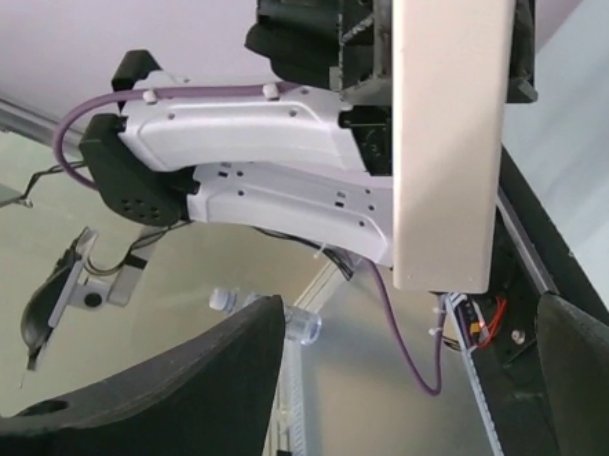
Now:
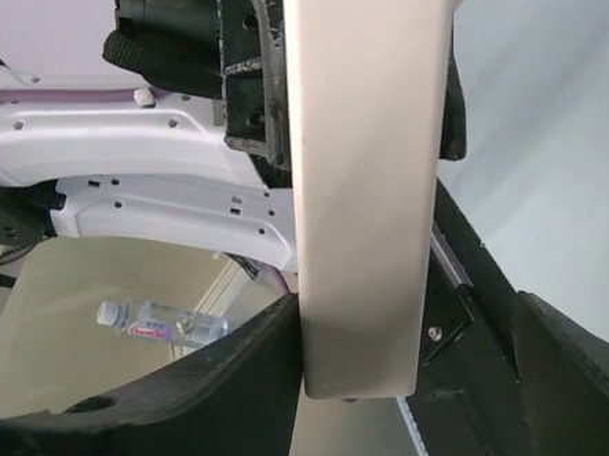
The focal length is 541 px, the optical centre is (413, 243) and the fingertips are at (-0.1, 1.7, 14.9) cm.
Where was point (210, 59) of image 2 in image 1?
[329, 49]
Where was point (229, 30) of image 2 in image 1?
[347, 8]
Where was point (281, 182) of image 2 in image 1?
[381, 169]
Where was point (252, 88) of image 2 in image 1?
[364, 54]
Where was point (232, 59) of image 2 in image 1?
[349, 27]
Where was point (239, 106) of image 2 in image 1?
[352, 70]
